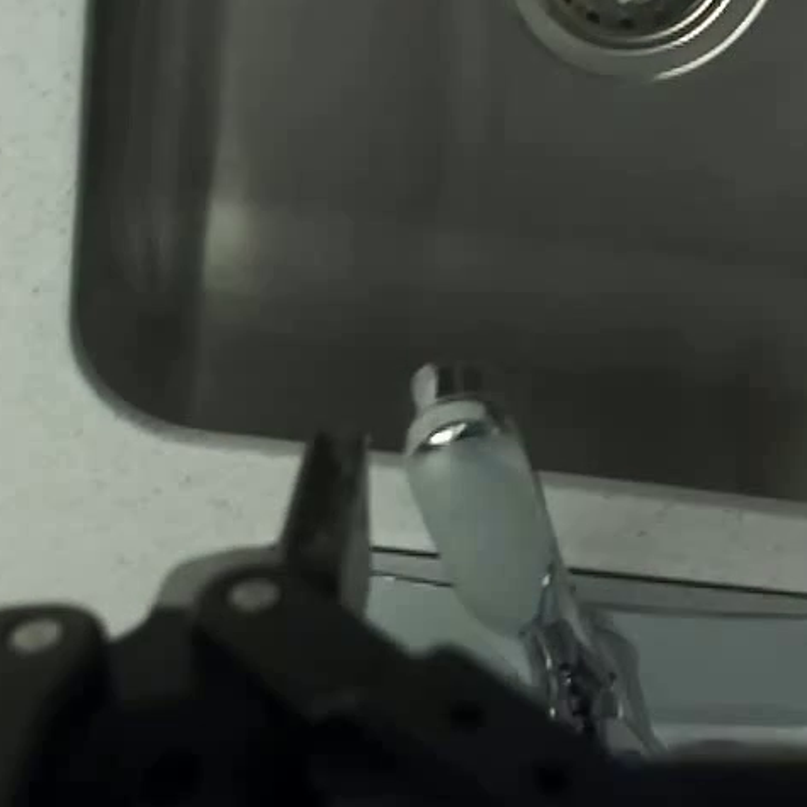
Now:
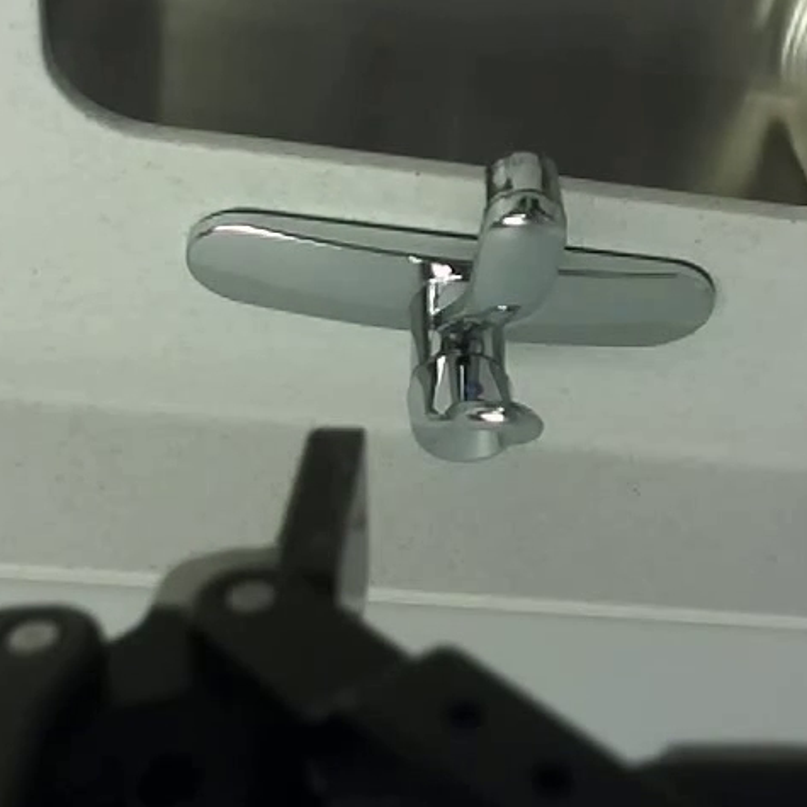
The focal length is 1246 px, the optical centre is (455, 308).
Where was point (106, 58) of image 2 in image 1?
[139, 368]
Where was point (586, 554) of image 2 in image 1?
out of view
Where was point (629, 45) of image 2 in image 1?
[730, 368]
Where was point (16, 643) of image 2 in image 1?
on the gripper
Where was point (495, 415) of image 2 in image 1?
hidden
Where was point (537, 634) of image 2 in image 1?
out of view
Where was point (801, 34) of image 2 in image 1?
out of view
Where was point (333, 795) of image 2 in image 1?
on the gripper
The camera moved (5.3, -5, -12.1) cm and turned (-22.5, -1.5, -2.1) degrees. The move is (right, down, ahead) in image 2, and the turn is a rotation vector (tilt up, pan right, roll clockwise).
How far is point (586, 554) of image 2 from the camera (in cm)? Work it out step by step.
Same point in image 1: out of view, so can't triangulate
Depth by eye ≈ 71.1 cm
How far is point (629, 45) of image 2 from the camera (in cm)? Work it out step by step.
Same point in image 1: (730, 368)
Lens distortion: small
Without the rotation = (730, 368) rotated by (22.5, 1.5, 2.1) degrees = (789, -129)
Disparity in y = -129 - 45 = -174 px
Pixels from centre = -129 - 308 = -437 px
Depth = (focal length * move down - pixels from centre * move ahead) / disparity = (1246 * (-5) - (-437) * (-12.1)) / (-174) = (-6230 - 5287.7) / (-174) = -11517.7 / (-174) = 66.2 cm
